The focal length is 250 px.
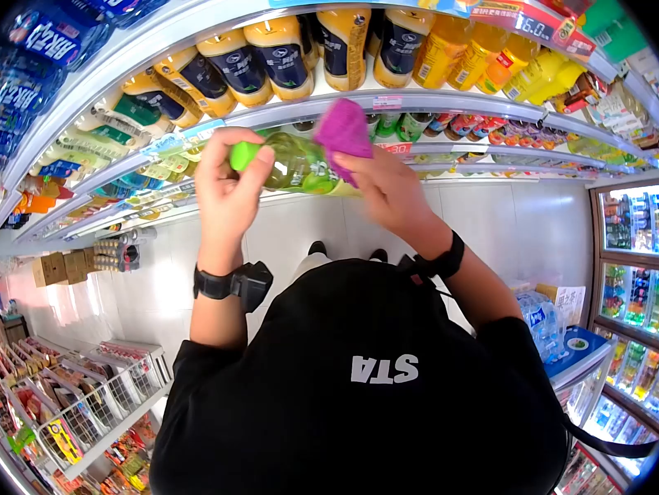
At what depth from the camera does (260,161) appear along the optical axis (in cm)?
20.7

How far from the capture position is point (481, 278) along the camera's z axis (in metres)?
0.323

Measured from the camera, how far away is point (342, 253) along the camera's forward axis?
1383 mm

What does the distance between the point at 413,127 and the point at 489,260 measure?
1194 mm

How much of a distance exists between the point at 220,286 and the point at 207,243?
0.057 meters

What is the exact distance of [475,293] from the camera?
1.092 feet

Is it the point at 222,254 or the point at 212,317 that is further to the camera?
the point at 212,317

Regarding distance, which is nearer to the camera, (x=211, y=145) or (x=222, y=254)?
(x=211, y=145)

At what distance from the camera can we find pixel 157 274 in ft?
4.819

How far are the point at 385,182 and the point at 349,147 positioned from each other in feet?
0.175

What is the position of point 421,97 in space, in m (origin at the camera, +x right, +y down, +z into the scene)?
(0.166, -0.266, 0.370)

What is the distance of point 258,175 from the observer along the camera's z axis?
0.685 feet

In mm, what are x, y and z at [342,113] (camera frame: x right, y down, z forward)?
(15, -138, 235)

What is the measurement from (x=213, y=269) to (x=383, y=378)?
21.2 centimetres

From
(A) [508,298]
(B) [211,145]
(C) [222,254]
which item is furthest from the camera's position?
(A) [508,298]

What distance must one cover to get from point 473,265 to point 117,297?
2224mm

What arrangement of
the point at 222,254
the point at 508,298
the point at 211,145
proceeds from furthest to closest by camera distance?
1. the point at 508,298
2. the point at 222,254
3. the point at 211,145

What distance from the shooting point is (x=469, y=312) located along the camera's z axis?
352mm

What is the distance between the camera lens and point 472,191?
4.073 feet

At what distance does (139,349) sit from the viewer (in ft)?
4.215

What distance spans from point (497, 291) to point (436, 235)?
0.487ft

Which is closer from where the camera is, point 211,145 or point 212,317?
point 211,145

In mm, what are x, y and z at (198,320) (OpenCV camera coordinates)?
(-187, 105, 316)
